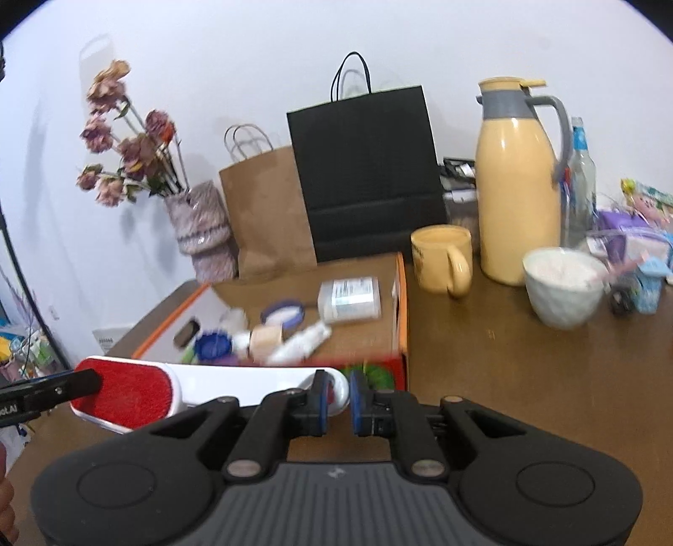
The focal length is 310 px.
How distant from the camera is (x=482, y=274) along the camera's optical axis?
47.8 centimetres

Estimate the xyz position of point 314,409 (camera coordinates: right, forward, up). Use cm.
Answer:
(-0.7, 9.4, -3.3)

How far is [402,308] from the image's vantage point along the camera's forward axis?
303 millimetres

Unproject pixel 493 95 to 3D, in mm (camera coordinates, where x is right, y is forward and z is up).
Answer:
(218, 327, 291)

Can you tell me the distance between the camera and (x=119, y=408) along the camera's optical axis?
0.455 ft

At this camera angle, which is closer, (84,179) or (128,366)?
(128,366)

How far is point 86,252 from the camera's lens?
0.893m

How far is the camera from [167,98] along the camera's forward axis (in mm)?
582

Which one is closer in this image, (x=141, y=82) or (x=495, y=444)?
(x=495, y=444)

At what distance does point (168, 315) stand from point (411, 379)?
546mm

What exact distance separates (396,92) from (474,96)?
193 mm

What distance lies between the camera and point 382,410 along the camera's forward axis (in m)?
0.093

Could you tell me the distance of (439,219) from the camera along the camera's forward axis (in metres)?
0.523

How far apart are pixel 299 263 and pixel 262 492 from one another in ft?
2.006

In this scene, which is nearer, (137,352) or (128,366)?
(128,366)

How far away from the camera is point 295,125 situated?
49.9cm

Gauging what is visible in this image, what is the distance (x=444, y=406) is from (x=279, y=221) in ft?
1.948
